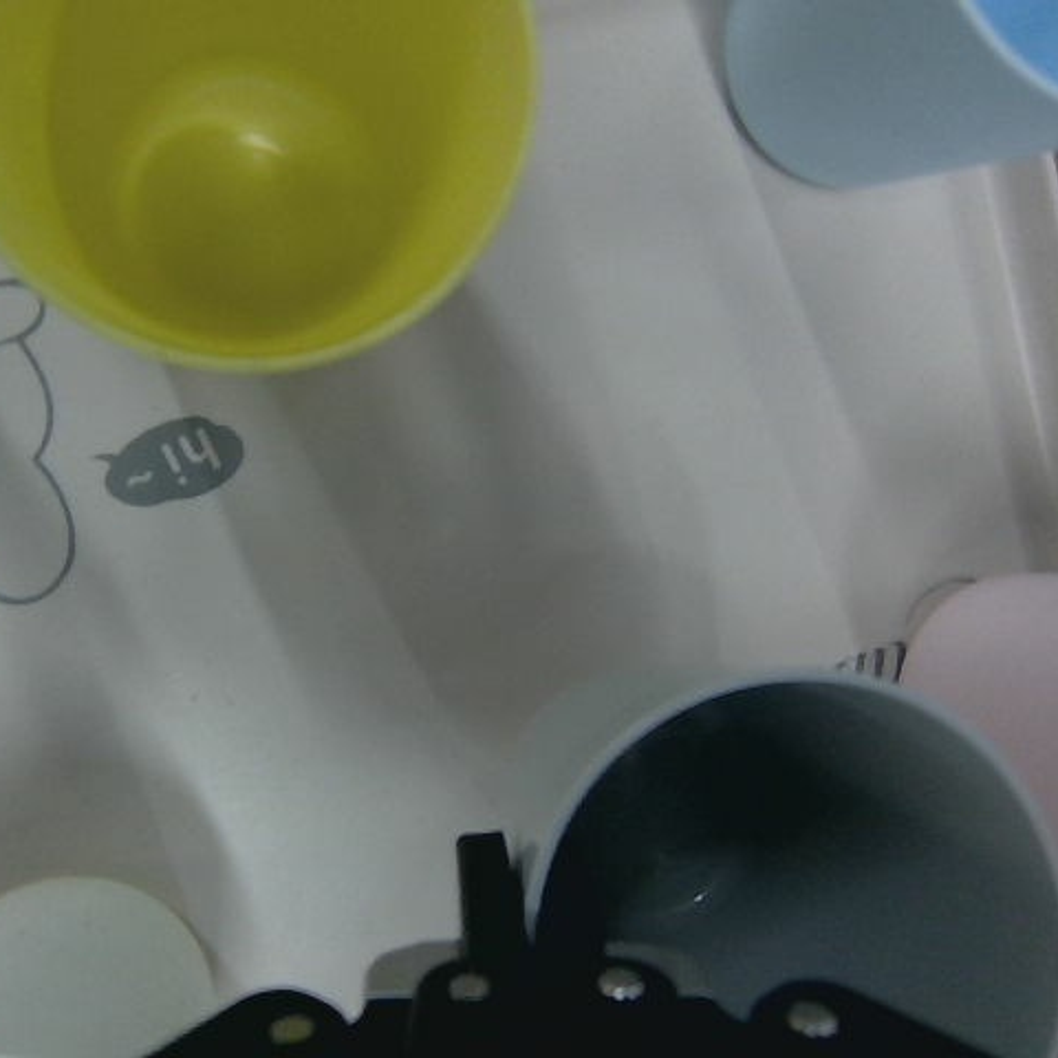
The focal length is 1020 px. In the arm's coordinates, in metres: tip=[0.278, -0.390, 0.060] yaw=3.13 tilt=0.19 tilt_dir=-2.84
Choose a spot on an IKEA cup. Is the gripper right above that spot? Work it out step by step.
IKEA cup: pixel (245, 186)
Going straight down, the gripper lands at: (441, 778)
Offset right in the picture ≈ -0.038 m
Offset up in the picture ≈ 0.125 m
Picture right, in the arm's axes = (cos(yaw), sin(yaw)) = (cos(3.13), sin(3.13)) = (-1.000, 0.012)
Picture up, in the arm's axes = (-sin(yaw), cos(yaw)) = (-0.012, -1.000)
Move = offset right × picture right + offset up × picture up = -0.038 × (-1.000, 0.012) + 0.125 × (-0.012, -1.000) = (0.036, -0.125) m
New position = tip + move = (0.278, -0.390) + (0.036, -0.125) = (0.314, -0.515) m
Length of the move = √(0.036² + (-0.125)²) = 0.130 m
Lined up (within 0.02 m)? 0.130 ≥ 0.02, so no
